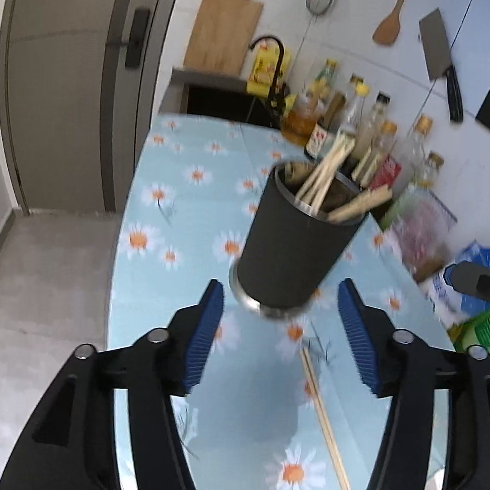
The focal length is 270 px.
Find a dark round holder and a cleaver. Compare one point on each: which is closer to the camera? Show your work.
Dark round holder: at (292, 248), depth ≈ 24.6 cm
Cleaver: at (432, 31), depth ≈ 41.6 cm
Comparison: 24.6 < 41.6
Closer to the camera: dark round holder
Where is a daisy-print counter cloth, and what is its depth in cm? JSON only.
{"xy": [249, 427], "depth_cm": 20.0}
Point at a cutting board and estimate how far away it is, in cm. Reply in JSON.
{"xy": [227, 19], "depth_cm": 85.0}
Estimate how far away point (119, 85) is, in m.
0.92
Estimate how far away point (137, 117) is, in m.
1.05
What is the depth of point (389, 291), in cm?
41.3
